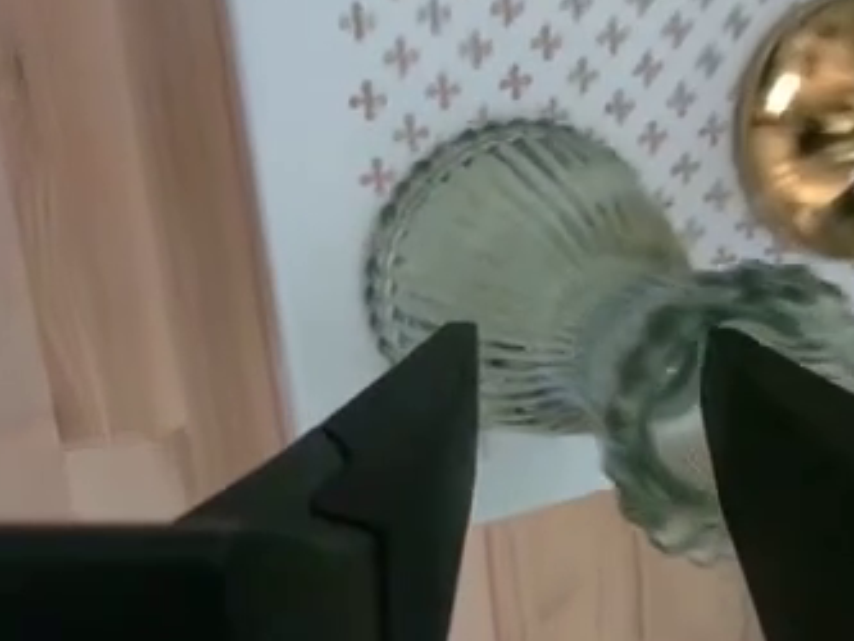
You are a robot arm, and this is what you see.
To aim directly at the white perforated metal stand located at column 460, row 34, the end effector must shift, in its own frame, up.
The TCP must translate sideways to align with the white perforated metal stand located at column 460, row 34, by 22 millimeters left.
